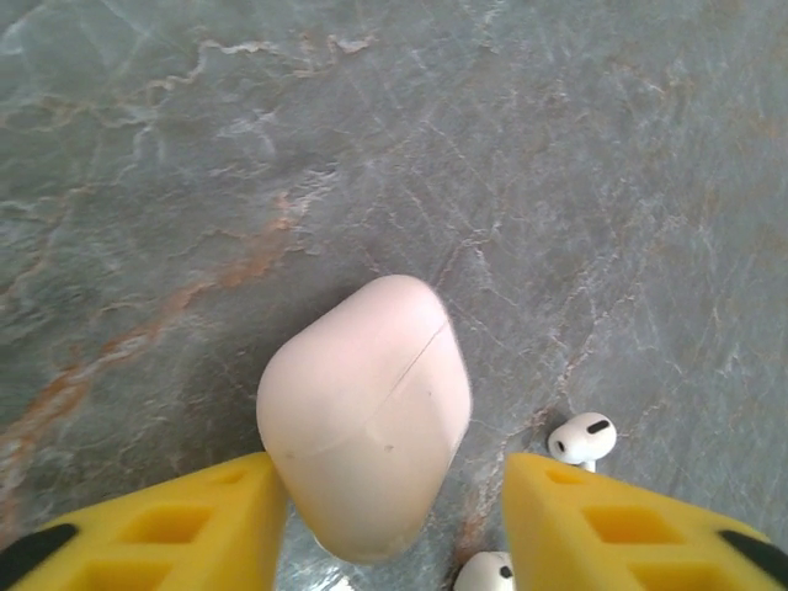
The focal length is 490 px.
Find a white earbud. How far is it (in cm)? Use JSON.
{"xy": [584, 440], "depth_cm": 15.8}
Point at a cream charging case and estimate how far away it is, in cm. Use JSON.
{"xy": [365, 394], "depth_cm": 8.4}
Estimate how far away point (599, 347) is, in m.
0.19
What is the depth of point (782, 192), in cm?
33.7
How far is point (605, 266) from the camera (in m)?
0.19
